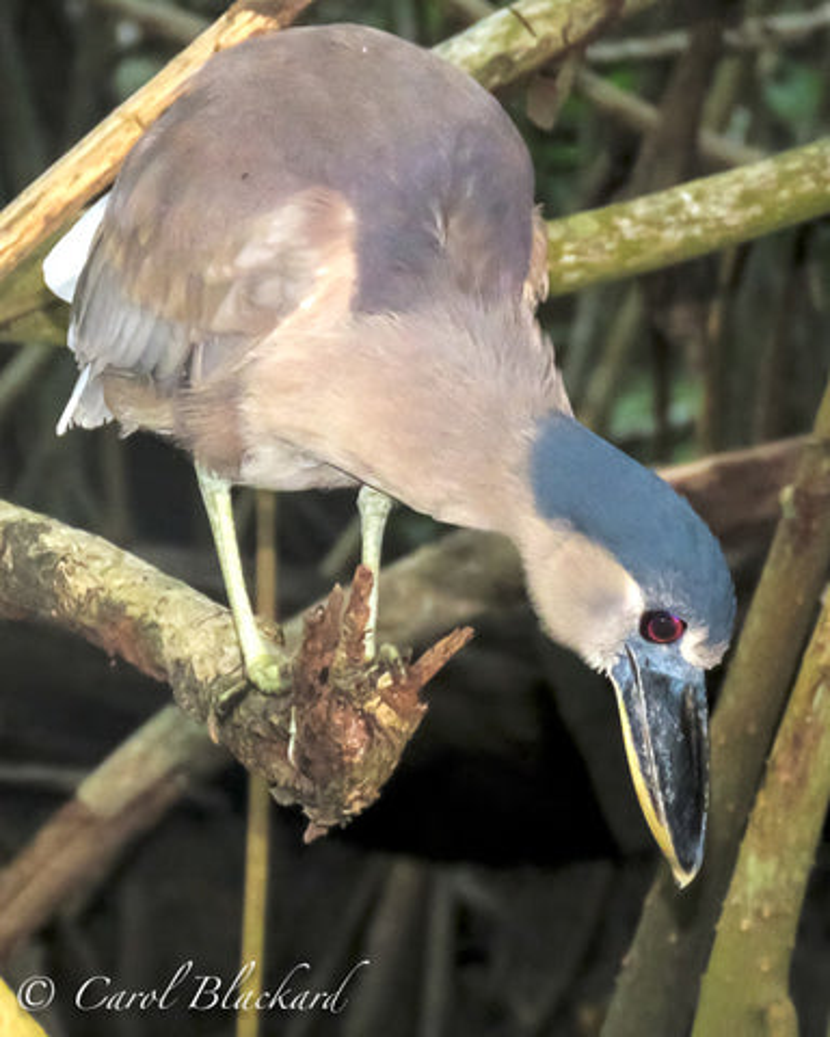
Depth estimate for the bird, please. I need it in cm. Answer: The distance from the camera to the bird is 66.3 centimeters.
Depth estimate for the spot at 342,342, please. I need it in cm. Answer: The distance from the camera to the spot at 342,342 is 67.3 centimeters.
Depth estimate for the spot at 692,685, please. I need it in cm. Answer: The distance from the camera to the spot at 692,685 is 64.4 centimeters.
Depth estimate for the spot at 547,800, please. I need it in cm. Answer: The distance from the camera to the spot at 547,800 is 99.3 centimeters.
